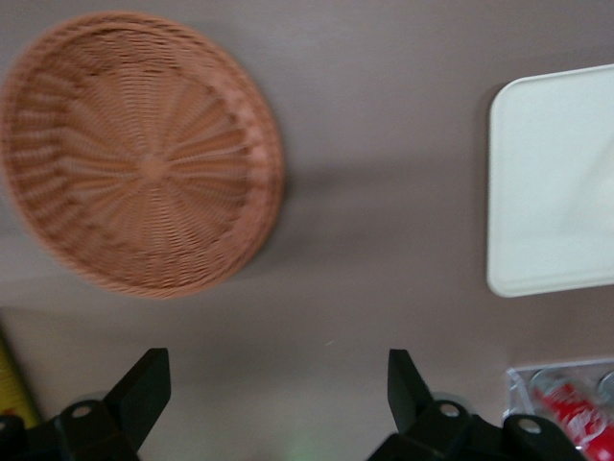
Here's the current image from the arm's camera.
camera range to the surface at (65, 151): 16.4 inches
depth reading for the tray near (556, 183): 17.4 inches
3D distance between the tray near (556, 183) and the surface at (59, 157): 22.8 inches
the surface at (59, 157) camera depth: 16.4 inches
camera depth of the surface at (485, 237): 18.4 inches
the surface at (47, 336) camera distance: 20.4 inches
